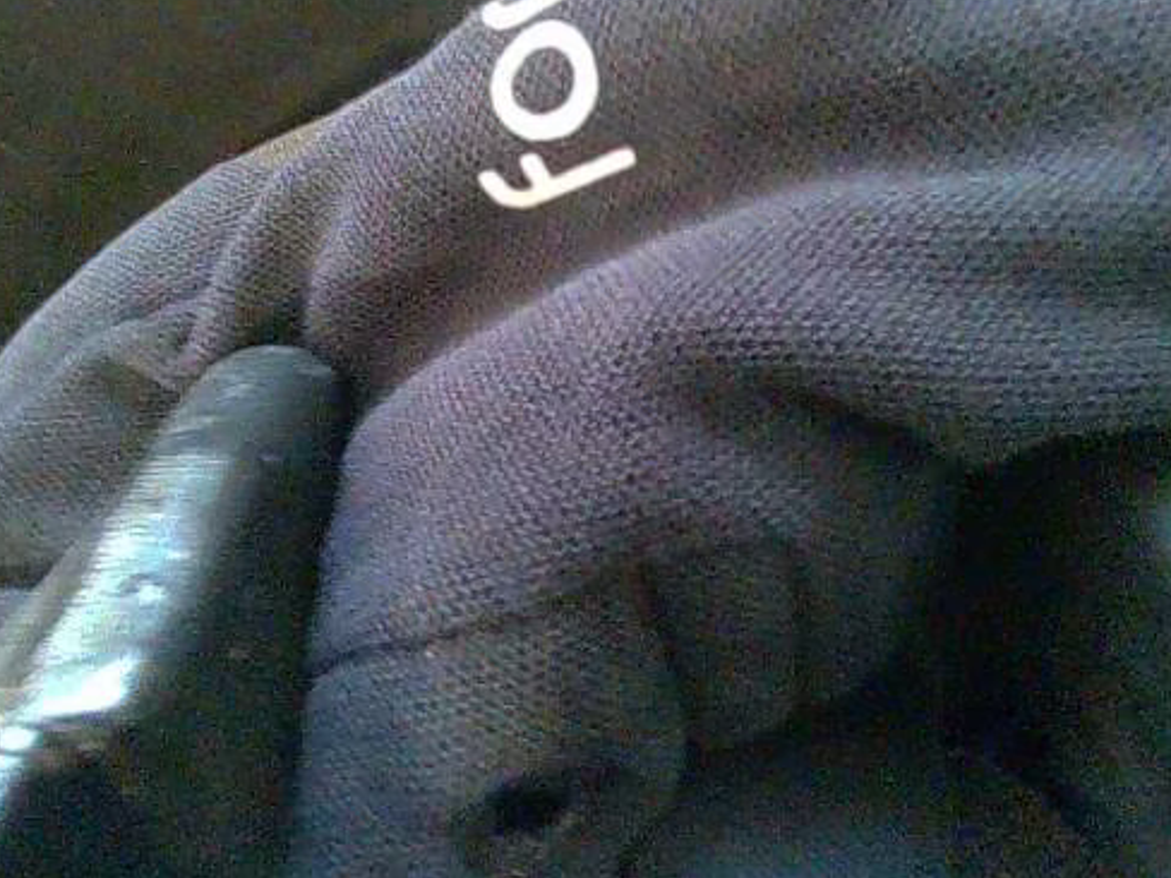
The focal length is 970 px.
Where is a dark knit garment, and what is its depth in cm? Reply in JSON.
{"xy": [874, 173], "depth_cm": 7.1}
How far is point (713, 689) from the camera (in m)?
0.071
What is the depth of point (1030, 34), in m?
0.065
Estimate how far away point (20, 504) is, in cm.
10.3
